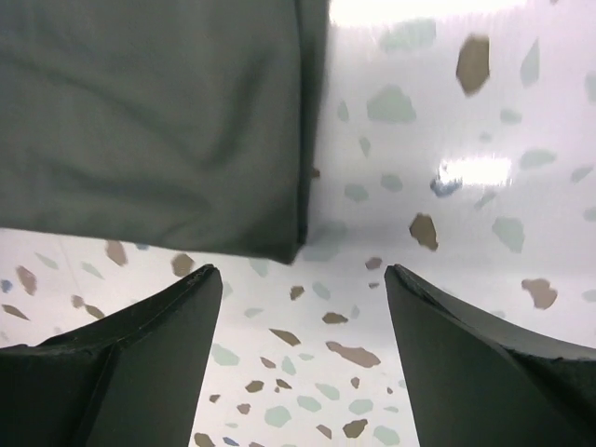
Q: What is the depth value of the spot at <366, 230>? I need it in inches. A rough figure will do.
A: About 7in
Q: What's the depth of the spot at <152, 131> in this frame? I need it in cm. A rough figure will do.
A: About 17cm
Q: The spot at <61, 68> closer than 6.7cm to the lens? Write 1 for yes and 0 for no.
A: 0
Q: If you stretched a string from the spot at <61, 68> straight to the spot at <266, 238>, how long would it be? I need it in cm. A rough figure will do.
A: About 12cm
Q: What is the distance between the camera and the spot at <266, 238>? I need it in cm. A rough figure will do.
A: About 18cm
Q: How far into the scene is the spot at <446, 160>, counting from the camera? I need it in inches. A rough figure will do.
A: About 6in
